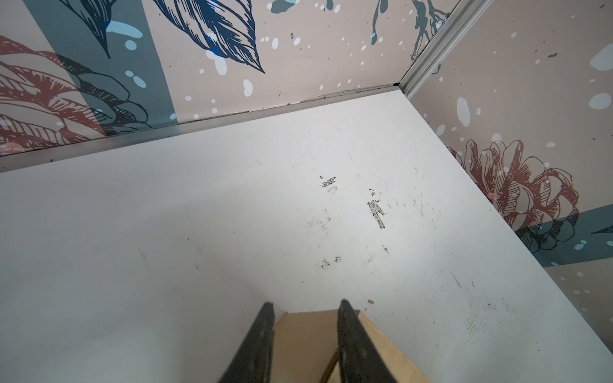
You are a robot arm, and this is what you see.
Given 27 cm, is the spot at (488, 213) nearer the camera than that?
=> Nope.
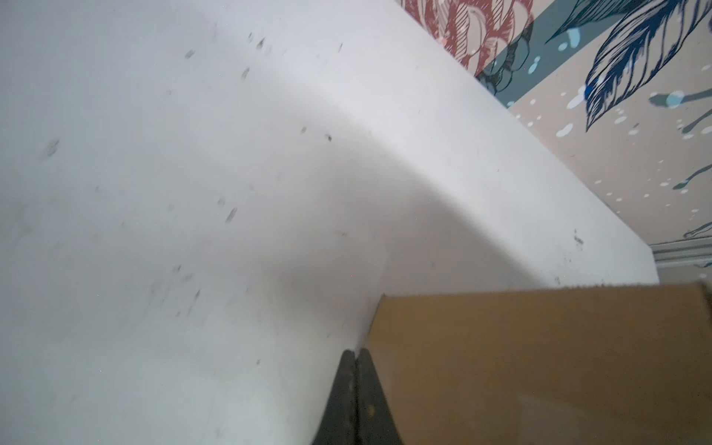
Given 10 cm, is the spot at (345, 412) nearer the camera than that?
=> Yep.
